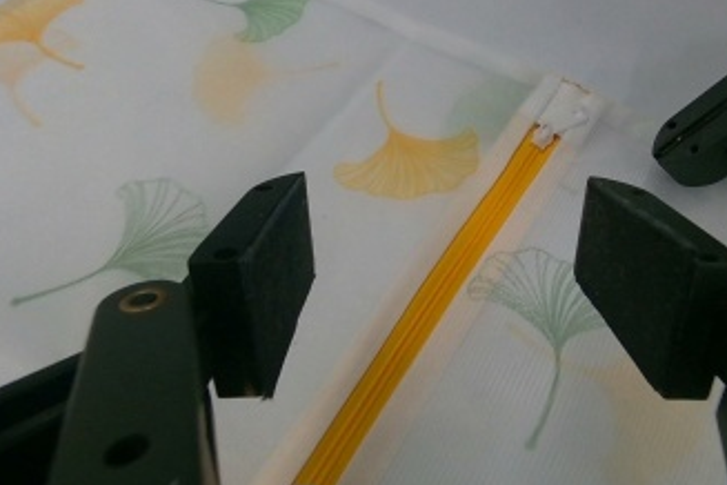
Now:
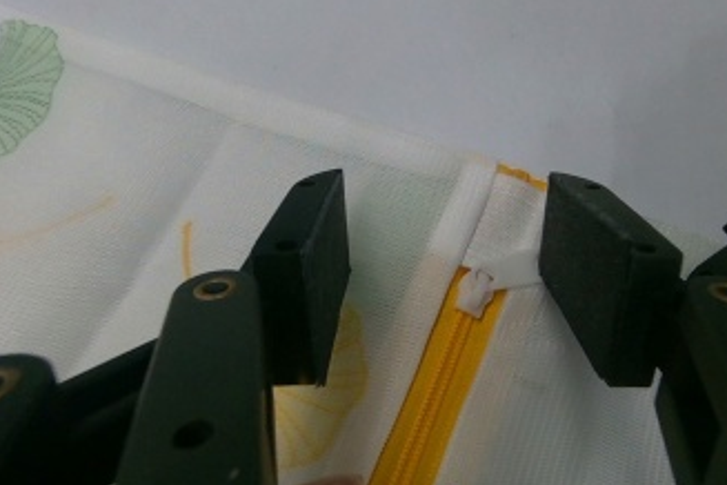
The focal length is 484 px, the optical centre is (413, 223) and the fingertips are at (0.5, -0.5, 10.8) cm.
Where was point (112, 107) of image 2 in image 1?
[337, 21]
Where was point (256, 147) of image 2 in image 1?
[420, 54]
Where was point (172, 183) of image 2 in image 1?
[371, 62]
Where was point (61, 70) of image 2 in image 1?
out of view
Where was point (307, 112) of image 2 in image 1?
[451, 41]
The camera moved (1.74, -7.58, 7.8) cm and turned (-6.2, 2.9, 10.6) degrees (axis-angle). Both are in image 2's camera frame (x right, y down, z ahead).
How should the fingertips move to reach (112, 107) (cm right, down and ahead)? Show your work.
Match in image 1: (337, 21)
Lens distortion: small
With the camera's turn undone = (337, 21) rotated by (6.2, -2.9, -10.6) degrees = (264, -25)
Disparity in x = 264 - 112 = 152 px
Pixels from centre = 264 - 413 = -149 px
Depth = (focal length * move right - pixels from centre * move ahead) / disparity = (484 * 1.74 - (-149) * 7.8) / 152 = (842.16 - (-1162.2)) / 152 = 2004.36 / 152 = 13.2 cm
Right of the camera = (x - centre x) * depth / focal length = (112 - 413) * 13.2 / 484 = -8.2 cm
Down from the camera = (y - centre y) * depth / focal length = (107 - 223) * 13.2 / 484 = -3.2 cm
Offset = (right, down, depth) - fingertips = (-8.2, -3.2, 13.2) - (0.5, -0.5, 10.8) = (-8.7, -2.7, 2.4) cm
Is that point where the fingertips would close? no
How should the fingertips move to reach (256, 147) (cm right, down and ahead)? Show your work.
Match in image 1: (420, 54)
Lens distortion: small
With the camera's turn undone = (420, 54) rotated by (6.2, -2.9, -10.6) degrees = (358, -3)
Disparity in y = -3 - 147 = -150 px
Pixels from centre = -3 - 223 = -226 px
Depth = (focal length * move down - pixels from centre * move ahead) / disparity = (484 * (-7.58) - (-226) * 7.8) / (-150) = (-3668.72 - (-1762.8)) / (-150) = -1905.92 / (-150) = 12.7 cm
Right of the camera = (x - centre x) * depth / focal length = (256 - 413) * 12.7 / 484 = -4.1 cm
Down from the camera = (y - centre y) * depth / focal length = (147 - 223) * 12.7 / 484 = -2.0 cm
Offset = (right, down, depth) - fingertips = (-4.1, -2.0, 12.7) - (0.5, -0.5, 10.8) = (-4.6, -1.5, 1.9) cm
Is that point where the fingertips would close? no
